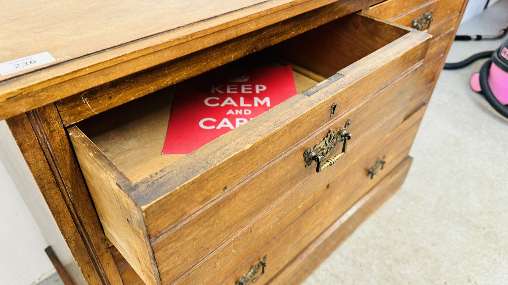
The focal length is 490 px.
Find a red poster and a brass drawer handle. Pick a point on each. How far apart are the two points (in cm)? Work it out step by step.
Red poster: pixel (223, 104), depth ≈ 73.2 cm
Brass drawer handle: pixel (328, 148), depth ≈ 63.1 cm
Offset across the image ≈ 15.5 cm
Depth offset = 73.2 − 63.1 = 10.1 cm
Straight-line distance = √(offset across the image² + depth offset²) = √(15.5² + 10.1²) = 18.5 cm
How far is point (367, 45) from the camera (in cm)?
73.4
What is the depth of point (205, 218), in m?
0.517
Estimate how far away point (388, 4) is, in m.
0.783
